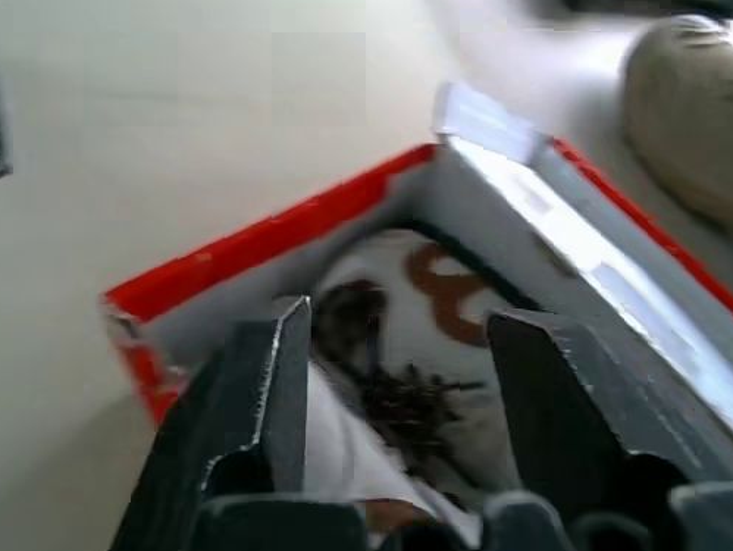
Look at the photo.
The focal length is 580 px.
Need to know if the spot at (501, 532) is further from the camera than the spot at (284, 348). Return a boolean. False
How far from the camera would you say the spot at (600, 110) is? It's 37.9 cm away.
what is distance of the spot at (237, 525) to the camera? Approximately 6.2 cm.
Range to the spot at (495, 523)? Around 6.1 cm.
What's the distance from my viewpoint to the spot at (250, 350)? About 7.9 cm.
